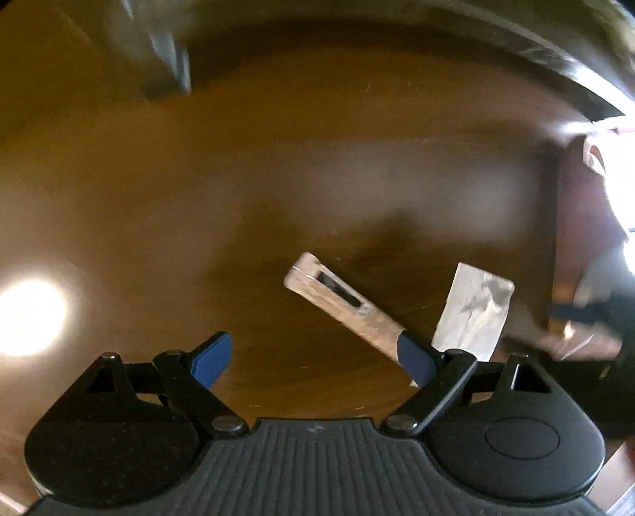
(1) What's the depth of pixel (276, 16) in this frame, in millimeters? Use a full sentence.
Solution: The z-distance from the camera to pixel (276, 16) is 176 millimeters.
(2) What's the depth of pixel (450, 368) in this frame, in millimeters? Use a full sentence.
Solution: The z-distance from the camera to pixel (450, 368) is 83 millimeters.
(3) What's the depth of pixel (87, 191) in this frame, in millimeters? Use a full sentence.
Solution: The z-distance from the camera to pixel (87, 191) is 175 millimeters.
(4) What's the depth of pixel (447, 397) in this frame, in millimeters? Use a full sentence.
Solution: The z-distance from the camera to pixel (447, 397) is 67 millimeters.
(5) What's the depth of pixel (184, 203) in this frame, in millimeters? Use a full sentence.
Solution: The z-distance from the camera to pixel (184, 203) is 195 millimeters.
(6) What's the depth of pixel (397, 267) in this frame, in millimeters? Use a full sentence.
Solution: The z-distance from the camera to pixel (397, 267) is 235 millimeters.
